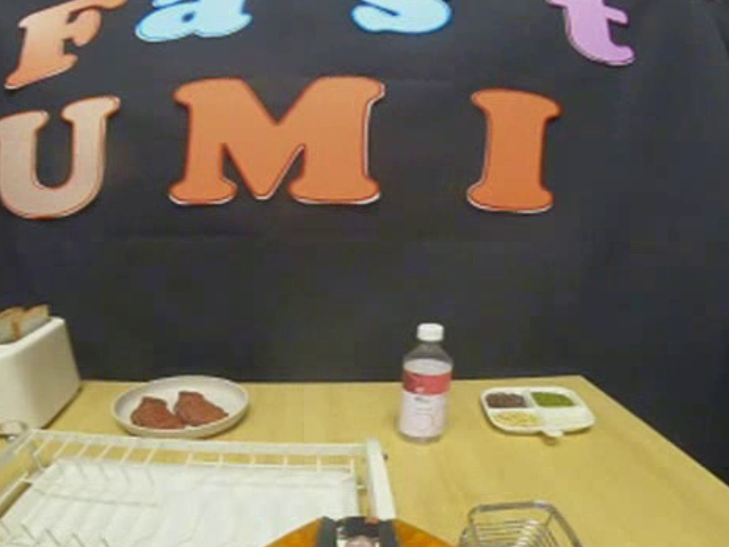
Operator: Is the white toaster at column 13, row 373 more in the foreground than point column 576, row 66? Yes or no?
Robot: Yes
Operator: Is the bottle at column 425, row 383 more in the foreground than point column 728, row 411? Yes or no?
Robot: Yes
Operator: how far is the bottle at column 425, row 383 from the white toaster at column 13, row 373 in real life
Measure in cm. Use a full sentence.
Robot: The distance separating the white toaster at column 13, row 373 and the bottle at column 425, row 383 is roughly 53.9 cm.
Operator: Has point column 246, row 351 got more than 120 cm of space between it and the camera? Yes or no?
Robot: No
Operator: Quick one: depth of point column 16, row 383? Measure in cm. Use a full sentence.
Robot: The estimated depth of point column 16, row 383 from the camera is 55.5 cm.
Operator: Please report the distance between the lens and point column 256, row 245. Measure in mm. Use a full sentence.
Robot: The distance between the lens and point column 256, row 245 is 830 mm.
